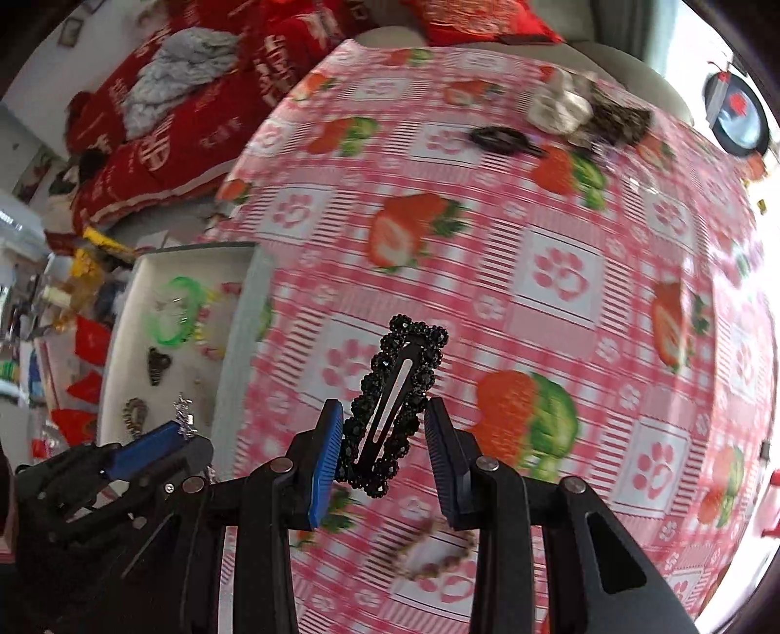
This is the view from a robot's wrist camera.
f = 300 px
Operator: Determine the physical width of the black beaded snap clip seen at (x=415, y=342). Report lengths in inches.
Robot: 1.0
